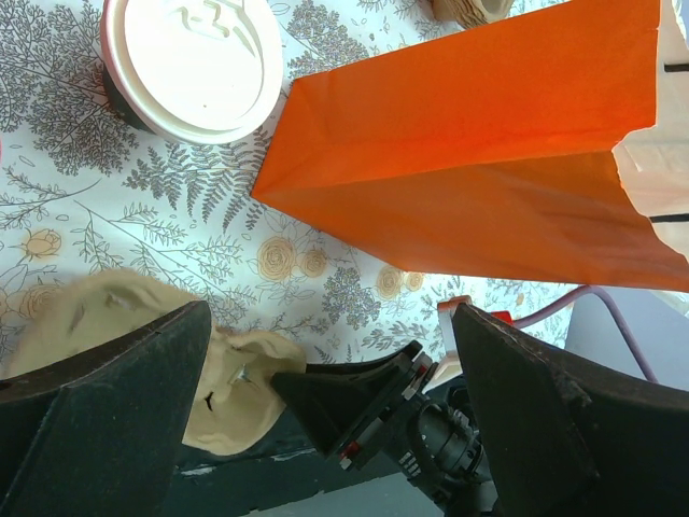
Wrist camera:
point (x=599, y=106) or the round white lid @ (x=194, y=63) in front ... Point (x=599, y=106).
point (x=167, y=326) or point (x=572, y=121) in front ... Point (x=167, y=326).
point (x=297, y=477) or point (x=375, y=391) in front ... Point (x=375, y=391).
